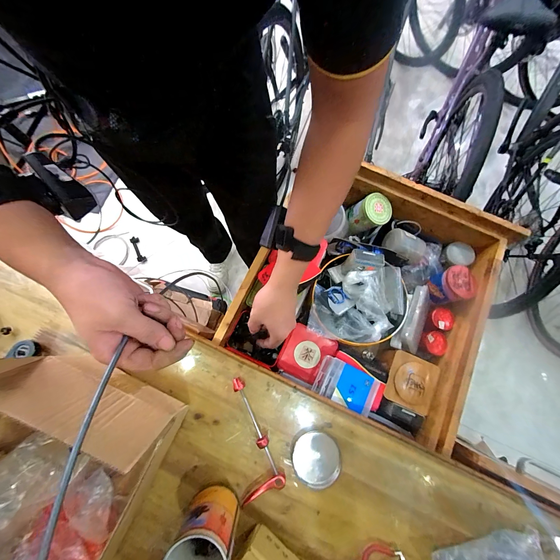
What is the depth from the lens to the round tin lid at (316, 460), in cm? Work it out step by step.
Opposite edges: (316, 430), (316, 490)
True size across the view ~ 8.5 cm
Apparent size = 490 - 430 = 60 px
Focal length ~ 260 px
Distance = focal length * true size / apparent size = 260 * 8.5 / 60 = 36.8 cm
